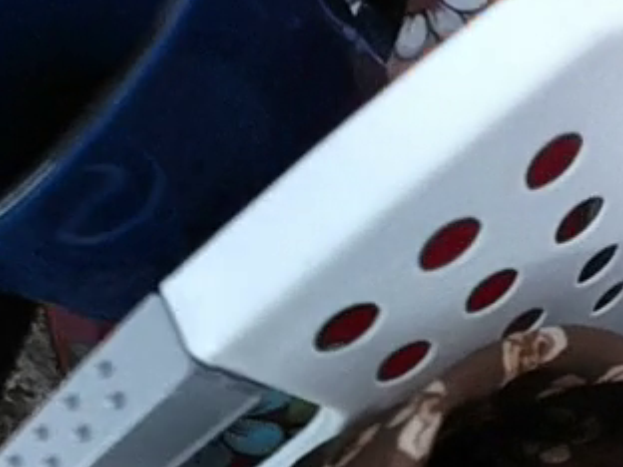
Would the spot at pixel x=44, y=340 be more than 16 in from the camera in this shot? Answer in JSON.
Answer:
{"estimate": false}
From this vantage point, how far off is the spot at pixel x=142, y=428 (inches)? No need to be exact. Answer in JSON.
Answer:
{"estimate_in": 3}
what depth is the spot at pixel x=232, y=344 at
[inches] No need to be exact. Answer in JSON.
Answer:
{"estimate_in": 3}
